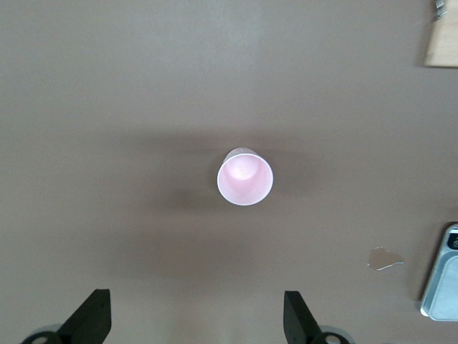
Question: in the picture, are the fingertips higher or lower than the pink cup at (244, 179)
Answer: lower

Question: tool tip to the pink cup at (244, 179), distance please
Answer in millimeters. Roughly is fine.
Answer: 334

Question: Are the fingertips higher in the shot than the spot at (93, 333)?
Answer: yes

